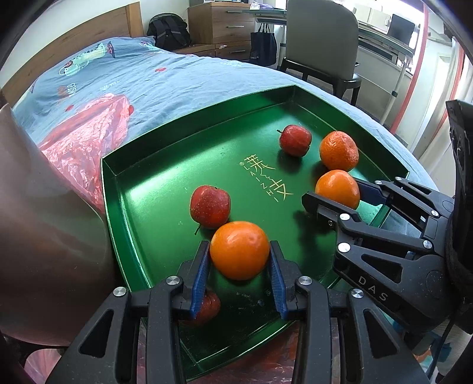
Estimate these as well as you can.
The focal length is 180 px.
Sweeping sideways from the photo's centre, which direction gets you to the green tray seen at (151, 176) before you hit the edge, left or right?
left
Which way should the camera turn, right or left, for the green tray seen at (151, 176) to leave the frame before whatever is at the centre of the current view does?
right
